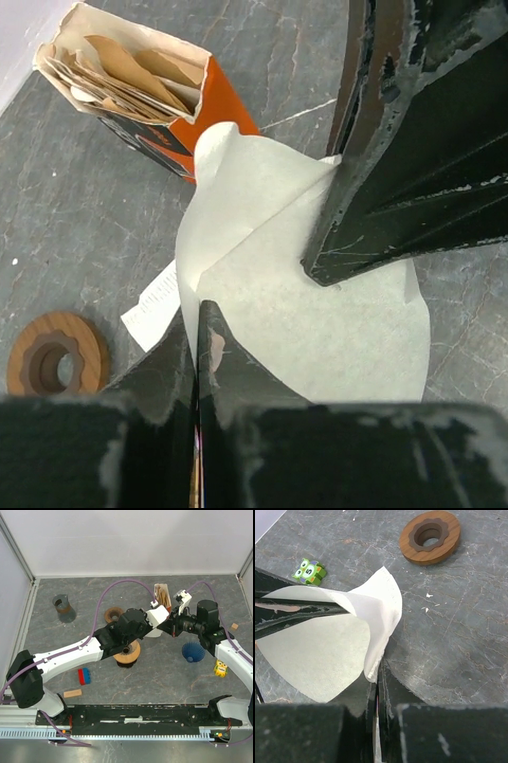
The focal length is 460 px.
Current distance from fingertips to the white paper coffee filter at [310, 317], in millimeters? No need to be exact.
Answer: about 36mm
